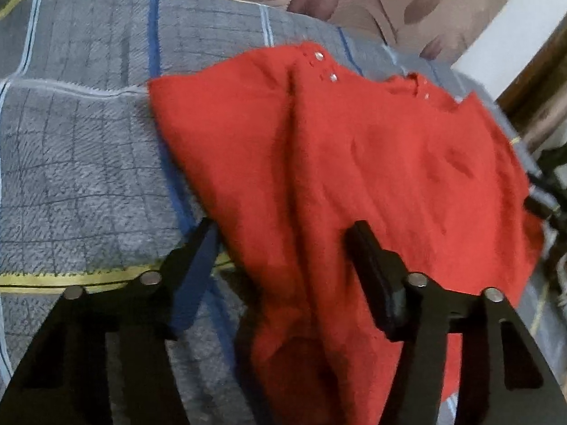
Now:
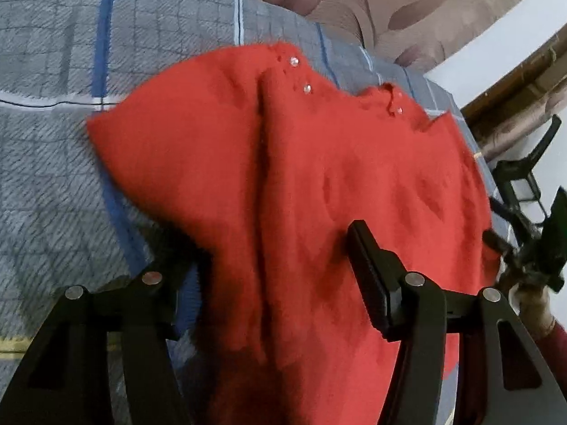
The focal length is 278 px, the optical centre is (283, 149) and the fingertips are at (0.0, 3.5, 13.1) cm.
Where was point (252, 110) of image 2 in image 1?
[283, 95]
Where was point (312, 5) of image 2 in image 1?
[330, 10]
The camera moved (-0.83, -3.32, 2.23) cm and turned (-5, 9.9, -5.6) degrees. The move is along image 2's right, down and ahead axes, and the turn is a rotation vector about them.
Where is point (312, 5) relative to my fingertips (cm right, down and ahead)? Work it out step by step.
Same point in image 1: (330, 10)
Lens distortion: large, but it mostly cancels out here
Without the rotation = (330, 10) rotated by (5, -9.9, 5.6) degrees = (298, -16)
Disparity in y = -16 - 5 = -21 px
Pixels from centre = -16 - 149 = -165 px
Depth = (focal length · move down - pixels from centre · move ahead) / disparity = (278 · (-3.32) - (-165) · 2.23) / (-21) = (-922.96 - (-367.95)) / (-21) = -555.01 / (-21) = 26.4 cm
Right of the camera ≈ 3.1 cm
Down from the camera ≈ -15.3 cm
Offset = (right, down, depth) - fingertips = (3.1, -15.3, 26.4) - (0.0, 3.5, 13.1) = (3.1, -18.8, 13.3) cm
Would the fingertips close on that exact spot? no
